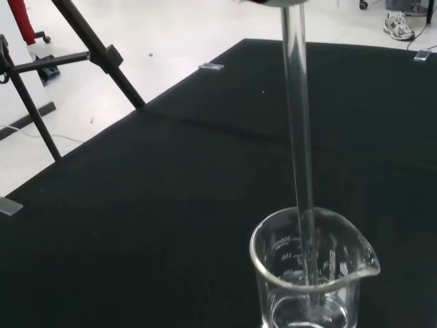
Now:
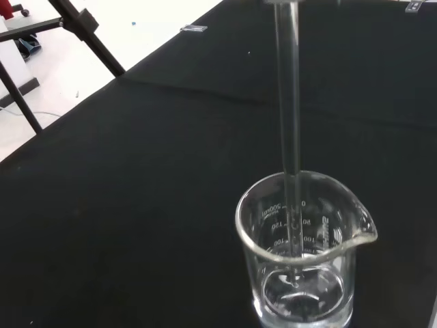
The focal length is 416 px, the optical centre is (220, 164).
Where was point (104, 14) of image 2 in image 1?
[125, 44]
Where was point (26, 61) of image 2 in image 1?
[44, 85]
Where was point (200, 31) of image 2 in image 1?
[217, 69]
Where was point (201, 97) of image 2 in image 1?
[216, 131]
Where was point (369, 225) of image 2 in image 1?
[372, 260]
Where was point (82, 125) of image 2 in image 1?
[103, 152]
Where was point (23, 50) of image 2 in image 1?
[42, 74]
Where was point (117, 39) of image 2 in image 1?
[134, 69]
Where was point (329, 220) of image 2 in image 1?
[336, 254]
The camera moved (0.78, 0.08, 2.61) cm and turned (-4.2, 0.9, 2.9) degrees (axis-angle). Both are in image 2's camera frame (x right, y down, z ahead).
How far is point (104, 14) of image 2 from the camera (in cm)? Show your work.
Same point in image 1: (125, 44)
Lens distortion: small
Corrected for the turn = (125, 44) rotated by (4.2, -0.9, -2.9) degrees = (109, 15)
Parallax in x = 109 - 104 = 5 px, too small to triangulate
Depth by eye ≈ 316.2 cm
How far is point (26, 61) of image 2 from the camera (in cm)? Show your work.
Same point in image 1: (44, 85)
Lens distortion: small
Corrected for the turn = (44, 85) rotated by (4.2, -0.9, -2.9) degrees = (29, 62)
Parallax in x = 29 - 26 = 3 px, too small to triangulate
Depth by eye ≈ 275.0 cm
